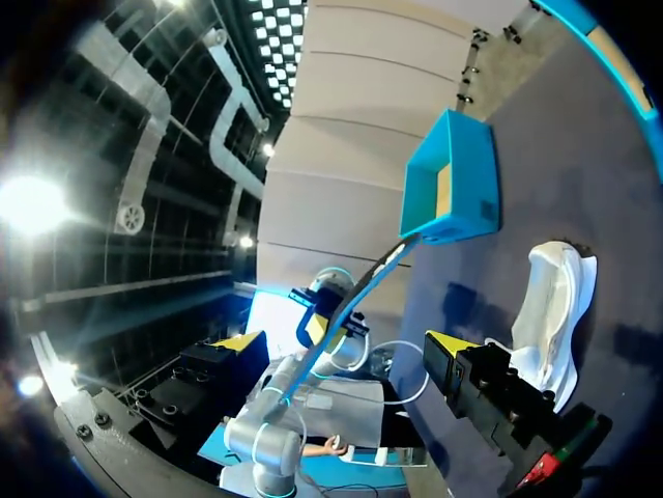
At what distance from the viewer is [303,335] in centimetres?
35.2

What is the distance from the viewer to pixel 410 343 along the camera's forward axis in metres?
0.794

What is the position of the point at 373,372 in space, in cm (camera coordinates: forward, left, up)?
(203.7, -28.0, -123.0)

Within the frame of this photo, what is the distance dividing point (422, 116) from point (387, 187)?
1005mm

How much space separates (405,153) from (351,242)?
41.64 inches

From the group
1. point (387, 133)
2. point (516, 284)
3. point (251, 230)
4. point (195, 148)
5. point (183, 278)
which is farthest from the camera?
point (251, 230)

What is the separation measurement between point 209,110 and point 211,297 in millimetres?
4695

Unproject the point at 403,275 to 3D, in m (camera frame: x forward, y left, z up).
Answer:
(2.042, -0.545, -0.195)

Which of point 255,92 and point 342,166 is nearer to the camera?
point 342,166

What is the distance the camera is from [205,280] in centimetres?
473.8

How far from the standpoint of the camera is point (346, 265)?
2.019 meters

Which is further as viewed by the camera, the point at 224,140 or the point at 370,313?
the point at 224,140

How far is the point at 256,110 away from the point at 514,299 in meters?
6.485

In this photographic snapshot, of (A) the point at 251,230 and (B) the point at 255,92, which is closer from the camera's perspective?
(B) the point at 255,92

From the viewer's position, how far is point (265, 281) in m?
2.080

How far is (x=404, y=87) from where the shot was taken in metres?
1.744

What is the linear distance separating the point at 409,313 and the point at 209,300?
5.688 meters

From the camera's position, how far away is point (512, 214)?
0.363 meters

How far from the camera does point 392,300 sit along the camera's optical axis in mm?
2107

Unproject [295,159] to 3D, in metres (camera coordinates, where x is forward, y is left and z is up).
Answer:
(1.832, 0.466, 0.878)

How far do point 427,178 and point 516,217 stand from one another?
18.89 inches

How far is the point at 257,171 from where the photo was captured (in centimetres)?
553.9

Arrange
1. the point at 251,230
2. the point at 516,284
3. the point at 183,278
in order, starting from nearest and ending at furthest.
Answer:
the point at 516,284 < the point at 183,278 < the point at 251,230
